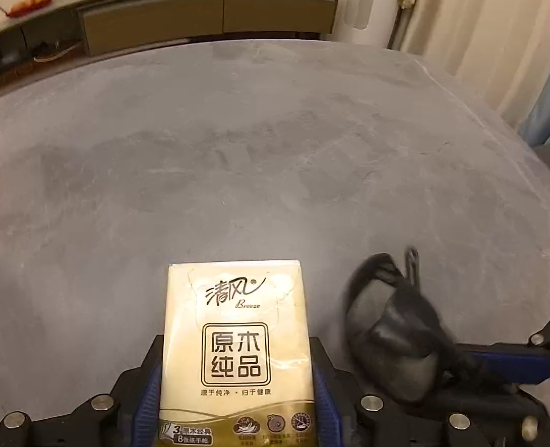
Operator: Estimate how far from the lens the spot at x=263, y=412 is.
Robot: Approximately 82 millimeters.
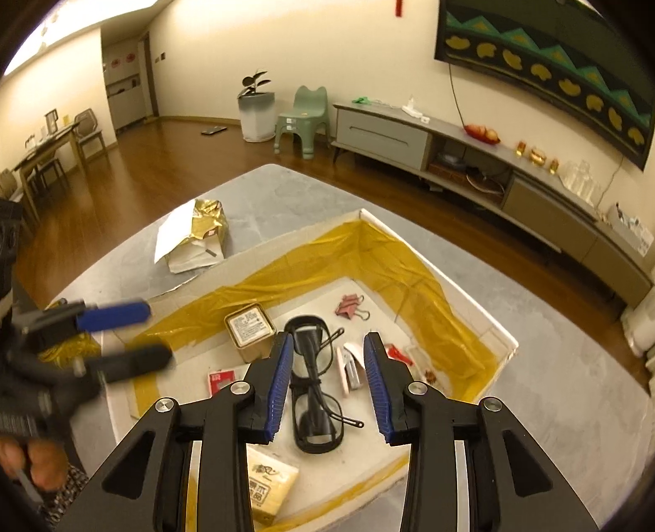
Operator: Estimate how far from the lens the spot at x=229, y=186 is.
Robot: Approximately 567 millimeters.
